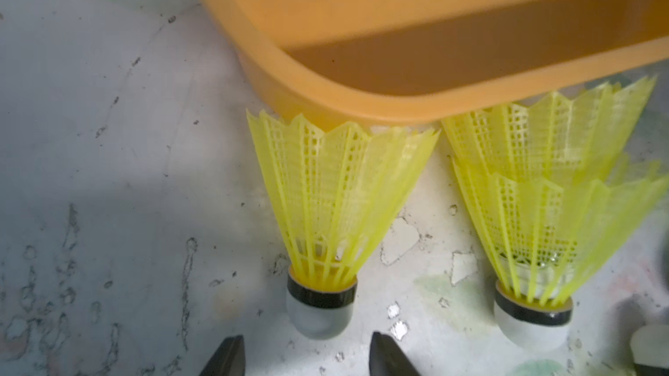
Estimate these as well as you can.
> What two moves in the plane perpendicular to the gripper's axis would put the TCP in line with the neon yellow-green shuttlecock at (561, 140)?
right 9 cm and up 5 cm
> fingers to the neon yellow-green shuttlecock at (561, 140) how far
roughly 11 cm
